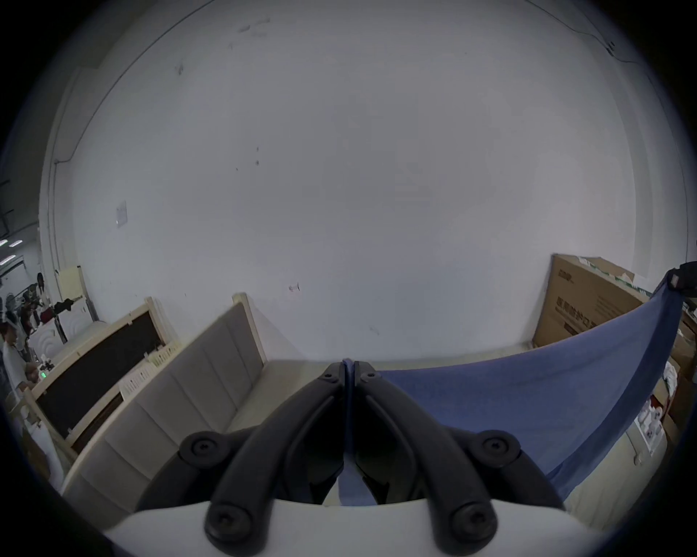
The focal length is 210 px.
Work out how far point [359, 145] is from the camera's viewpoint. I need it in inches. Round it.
I'd estimate 26 in.

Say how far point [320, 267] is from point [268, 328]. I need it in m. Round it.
Close to 0.43 m.

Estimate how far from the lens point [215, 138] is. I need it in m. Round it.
That's 0.66 m.

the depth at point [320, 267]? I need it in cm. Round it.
Roughly 83 cm.

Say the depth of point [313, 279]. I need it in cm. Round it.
I'd say 85 cm.

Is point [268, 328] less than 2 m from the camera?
yes

